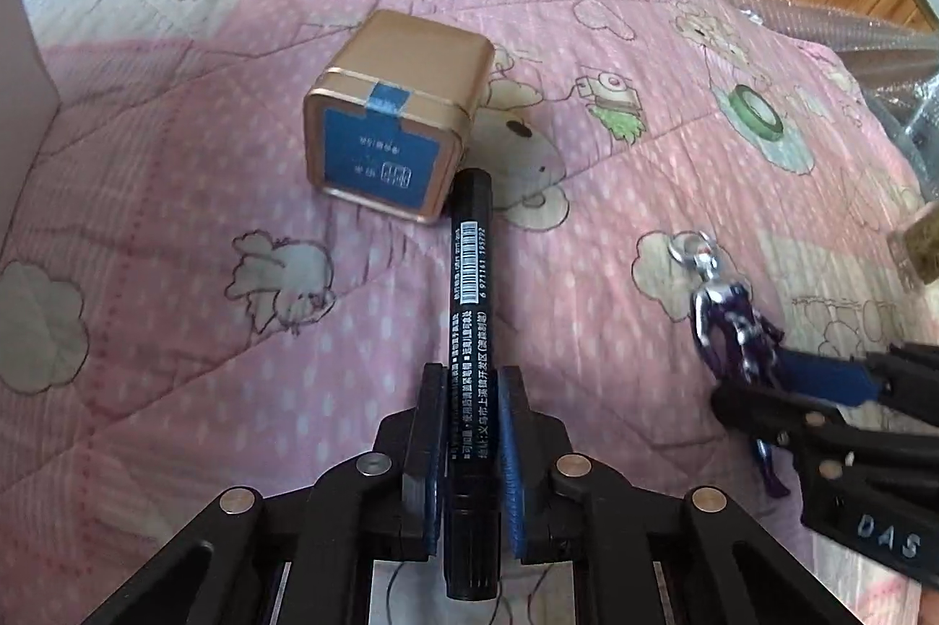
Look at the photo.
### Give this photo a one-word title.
Grasping

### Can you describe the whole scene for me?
A black gripper is closed around a black marker on a pink quilted cloth printed with cartoon animals. A gold-coloured tin with a blue label sits near the far end of the marker, and a shiny purple and silver figurine lies to the right. A second black gripper with blue pads reaches in from the right, next to the figurine.

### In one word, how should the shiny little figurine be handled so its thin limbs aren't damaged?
Gently

### How wide does the hand have to open to take the black marker pen at pixel column 470, row 305?
Approx. 1.3 centimetres.

